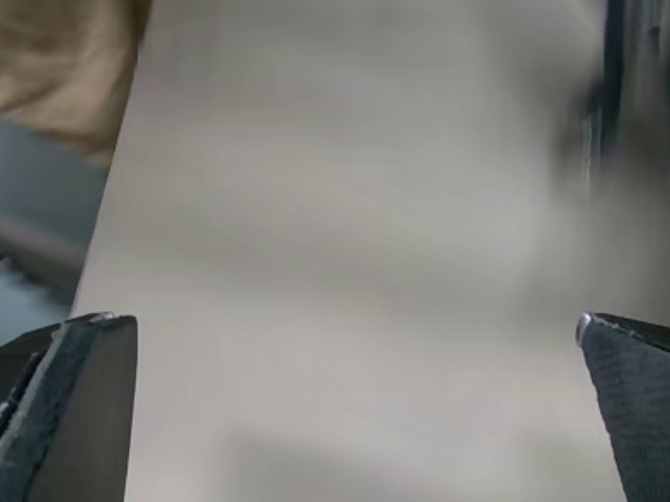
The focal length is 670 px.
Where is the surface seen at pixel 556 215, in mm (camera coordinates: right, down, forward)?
(65, -10, 203)

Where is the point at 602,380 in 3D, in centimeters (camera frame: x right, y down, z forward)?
(3.8, 1.9, 9.9)

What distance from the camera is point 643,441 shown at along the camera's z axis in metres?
0.09

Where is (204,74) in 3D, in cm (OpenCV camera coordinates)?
(-4.7, -6.4, 24.2)

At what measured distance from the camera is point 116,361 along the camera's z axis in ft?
0.28

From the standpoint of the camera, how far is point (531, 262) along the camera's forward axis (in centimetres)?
19.3

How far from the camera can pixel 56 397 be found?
6.5cm

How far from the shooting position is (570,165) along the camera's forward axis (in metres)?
0.21

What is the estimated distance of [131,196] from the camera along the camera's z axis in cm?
20.7

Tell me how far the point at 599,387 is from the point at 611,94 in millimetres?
134

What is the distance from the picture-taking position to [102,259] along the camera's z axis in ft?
0.63

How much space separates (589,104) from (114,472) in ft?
0.64

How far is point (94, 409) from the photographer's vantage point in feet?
0.24

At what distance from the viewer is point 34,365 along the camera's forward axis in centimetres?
6.9
